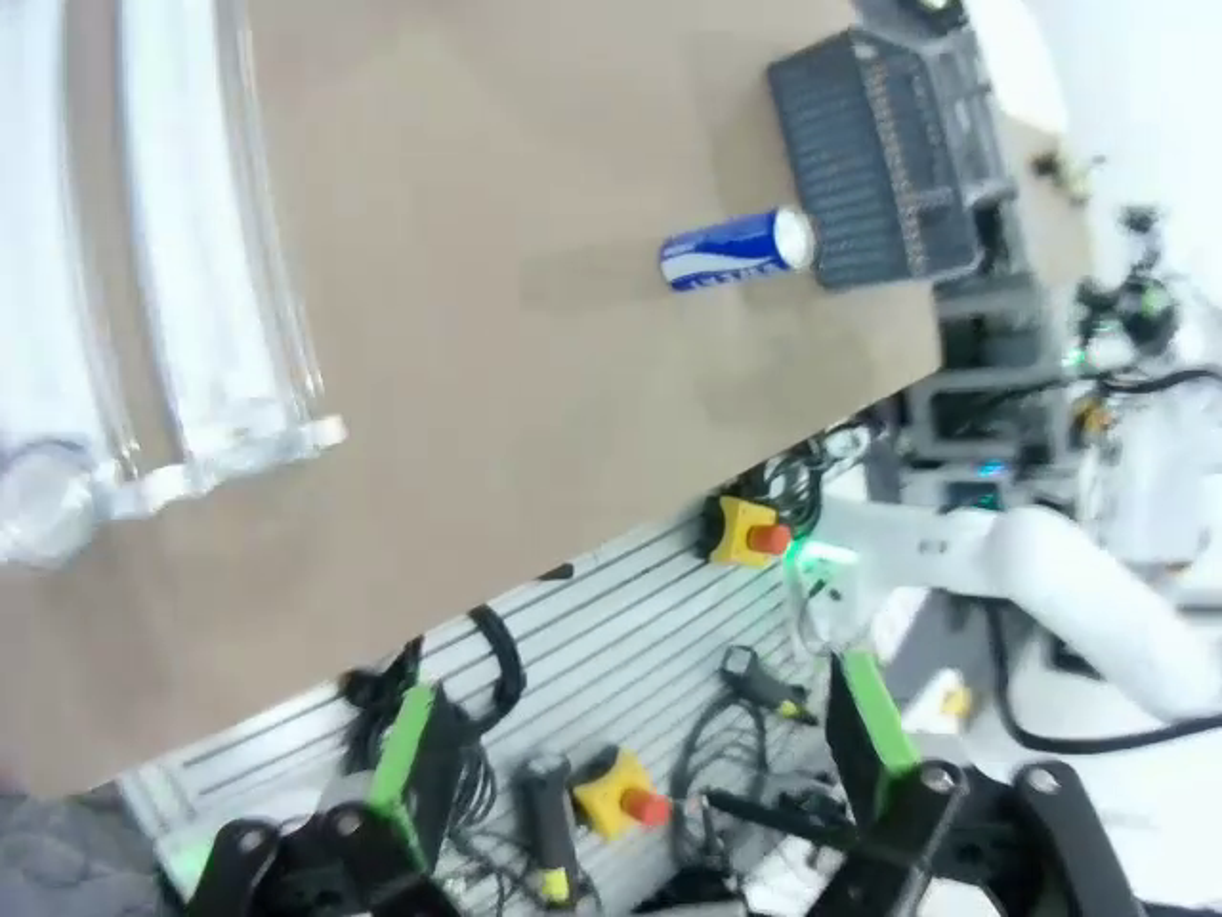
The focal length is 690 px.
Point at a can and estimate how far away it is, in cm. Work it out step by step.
Position in the image: (736, 249)
Edges: (731, 218), (742, 279)
Span in the image = sqrt((742 - 731)**2 + (279 - 218)**2) = 62 px
Physical span ~ 5.2 cm
Depth = focal length * physical span / span in the image = 690 * 5.2 / 62 = 57.9 cm
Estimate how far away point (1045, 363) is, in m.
2.040
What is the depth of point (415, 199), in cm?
44.6
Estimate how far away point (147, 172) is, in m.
0.319
